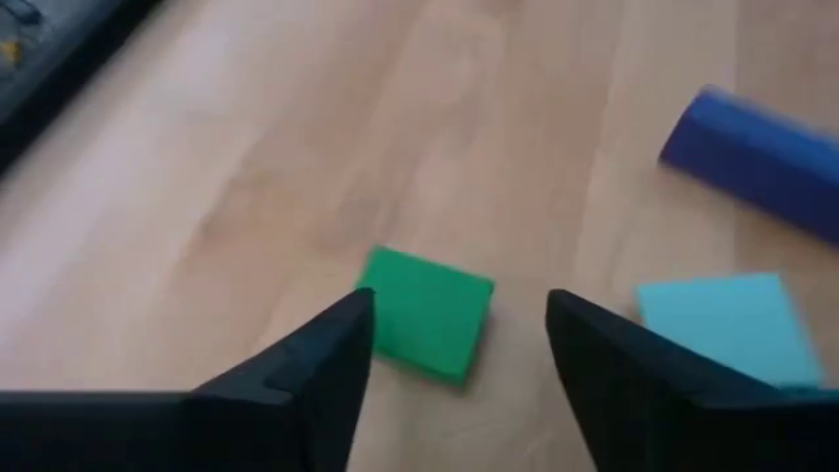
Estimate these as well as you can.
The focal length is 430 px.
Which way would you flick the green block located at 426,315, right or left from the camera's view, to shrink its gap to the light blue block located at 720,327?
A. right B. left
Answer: A
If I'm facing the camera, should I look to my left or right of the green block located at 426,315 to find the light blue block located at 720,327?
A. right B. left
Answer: B
